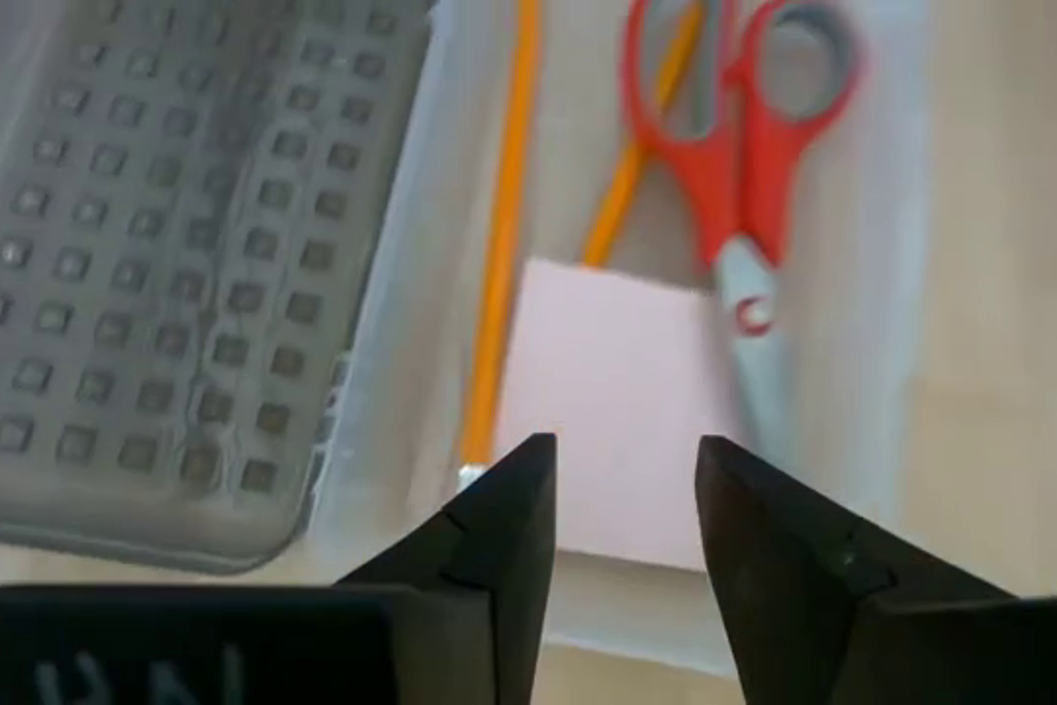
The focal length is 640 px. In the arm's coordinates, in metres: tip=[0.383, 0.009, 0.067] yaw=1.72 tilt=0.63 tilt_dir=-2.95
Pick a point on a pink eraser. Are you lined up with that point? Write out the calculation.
Pink eraser: at (605, 416)
Where the gripper would land if it went straight down: (618, 493)
Offset right in the picture ≈ -0.003 m
Offset up in the picture ≈ 0.020 m
Picture right, in the arm's axes = (cos(yaw), sin(yaw)) = (cos(1.72), sin(1.72)) = (-0.149, 0.989)
Picture up, in the arm's axes = (-sin(yaw), cos(yaw)) = (-0.989, -0.149)
Move = offset right × picture right + offset up × picture up = -0.003 × (-0.149, 0.989) + 0.020 × (-0.989, -0.149) = (-0.019, -0.006) m
Target = tip + move = (0.383, 0.009) + (-0.019, -0.006) = (0.364, 0.003) m
Distance to move = √((-0.019)² + (-0.006)²) = 0.01992 m
Lined up (within 0.02 m)? 0.01992 < 0.02, so yes
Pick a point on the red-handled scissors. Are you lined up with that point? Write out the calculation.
Red-handled scissors: at (742, 138)
Where the gripper would land if it went straight down: (618, 493)
Offset right in the picture ≈ 0.038 m
Offset up in the picture ≈ 0.102 m
Picture right, in the arm's axes = (cos(yaw), sin(yaw)) = (cos(1.72), sin(1.72)) = (-0.149, 0.989)
Picture up, in the arm's axes = (-sin(yaw), cos(yaw)) = (-0.989, -0.149)
Move = offset right × picture right + offset up × picture up = 0.038 × (-0.149, 0.989) + 0.102 × (-0.989, -0.149) = (-0.107, 0.022) m
Target = tip + move = (0.383, 0.009) + (-0.107, 0.022) = (0.276, 0.031) m
Distance to move = √((-0.107)² + 0.022²) = 0.109 m
Lined up (within 0.02 m)? 0.109 ≥ 0.02, so no
